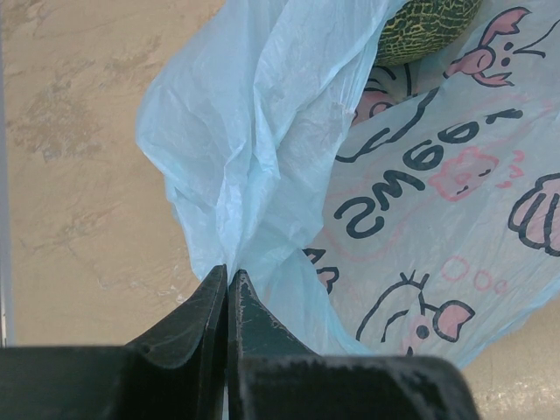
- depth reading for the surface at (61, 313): 35 cm.
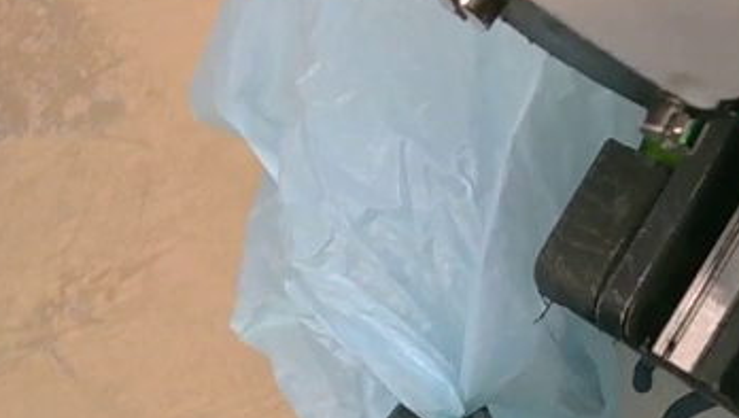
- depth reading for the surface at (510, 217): 15 cm.
